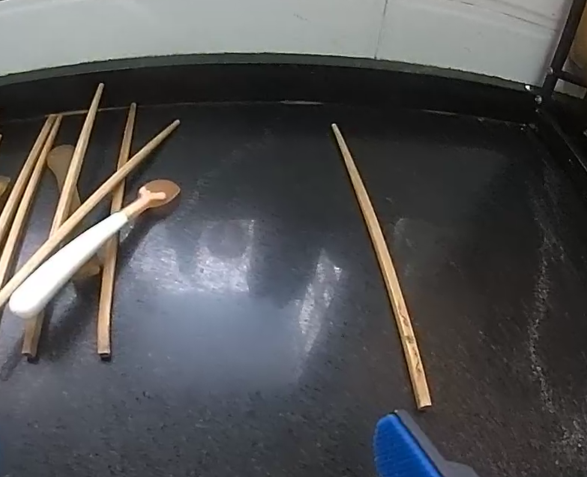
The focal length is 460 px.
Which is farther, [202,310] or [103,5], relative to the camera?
[103,5]

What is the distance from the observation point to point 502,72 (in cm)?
43.0

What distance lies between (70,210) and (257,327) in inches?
5.76

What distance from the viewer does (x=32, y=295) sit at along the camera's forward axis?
20.7 cm

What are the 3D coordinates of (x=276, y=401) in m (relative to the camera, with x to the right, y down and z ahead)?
(-0.007, 0.082, 0.223)

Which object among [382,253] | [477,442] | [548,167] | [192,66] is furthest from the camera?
[548,167]

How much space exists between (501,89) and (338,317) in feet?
1.06

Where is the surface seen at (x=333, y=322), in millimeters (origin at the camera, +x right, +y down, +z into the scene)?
(23, 47, 259)

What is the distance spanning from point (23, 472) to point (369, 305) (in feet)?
0.69

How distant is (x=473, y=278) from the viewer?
0.30 m

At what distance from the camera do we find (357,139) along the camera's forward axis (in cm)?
38.0

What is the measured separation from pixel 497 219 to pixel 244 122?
219mm

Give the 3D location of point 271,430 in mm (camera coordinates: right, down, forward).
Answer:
(-9, 94, 213)

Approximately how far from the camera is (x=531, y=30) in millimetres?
394

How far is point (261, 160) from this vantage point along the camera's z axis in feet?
1.13

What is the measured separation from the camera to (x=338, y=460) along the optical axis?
0.681 feet

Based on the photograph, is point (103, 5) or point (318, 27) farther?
point (318, 27)

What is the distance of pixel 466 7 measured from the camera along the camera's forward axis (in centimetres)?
37.1

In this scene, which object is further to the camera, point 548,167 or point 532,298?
point 548,167

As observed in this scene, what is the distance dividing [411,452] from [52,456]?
176mm

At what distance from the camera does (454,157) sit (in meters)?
0.39

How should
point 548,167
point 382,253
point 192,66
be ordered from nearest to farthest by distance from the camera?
point 382,253 → point 192,66 → point 548,167
